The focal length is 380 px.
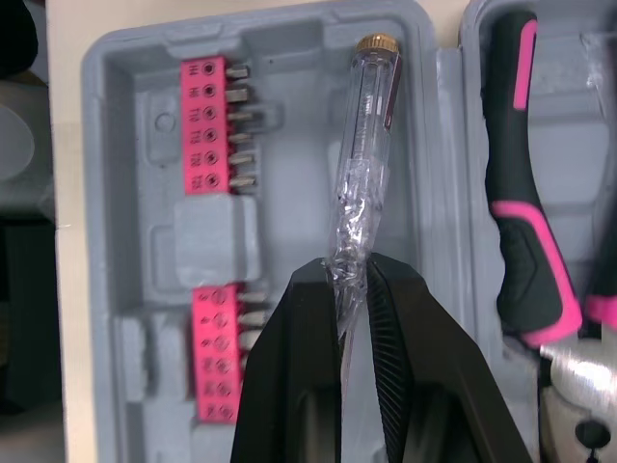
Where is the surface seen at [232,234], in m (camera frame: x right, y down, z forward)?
(-0.026, 0.001, 0.127)

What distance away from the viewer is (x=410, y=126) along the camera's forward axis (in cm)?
11.8

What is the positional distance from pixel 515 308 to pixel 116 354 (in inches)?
5.26

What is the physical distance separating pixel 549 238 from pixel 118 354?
5.83 inches

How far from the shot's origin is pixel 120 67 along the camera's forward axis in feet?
0.45

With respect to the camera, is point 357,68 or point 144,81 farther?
point 144,81

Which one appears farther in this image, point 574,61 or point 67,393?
point 67,393

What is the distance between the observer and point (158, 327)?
0.13 meters

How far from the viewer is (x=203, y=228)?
0.420ft

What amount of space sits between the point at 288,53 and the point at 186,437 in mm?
143

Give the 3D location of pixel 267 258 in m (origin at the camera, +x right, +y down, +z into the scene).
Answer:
(-0.015, 0.009, 0.137)

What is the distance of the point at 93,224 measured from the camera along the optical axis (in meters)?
0.13

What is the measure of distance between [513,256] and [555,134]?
0.150 ft

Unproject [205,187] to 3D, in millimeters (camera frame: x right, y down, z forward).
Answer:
(-36, -16, 130)

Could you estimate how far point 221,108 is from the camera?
0.13m

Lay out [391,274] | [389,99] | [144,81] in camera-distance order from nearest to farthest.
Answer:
[391,274] → [389,99] → [144,81]

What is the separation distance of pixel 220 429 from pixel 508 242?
11.5 centimetres

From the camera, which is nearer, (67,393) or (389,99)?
(389,99)

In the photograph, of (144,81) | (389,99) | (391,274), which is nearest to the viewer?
(391,274)

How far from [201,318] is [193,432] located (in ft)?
0.14

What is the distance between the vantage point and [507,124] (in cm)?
11.4

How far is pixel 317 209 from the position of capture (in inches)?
5.25

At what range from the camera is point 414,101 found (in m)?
0.12
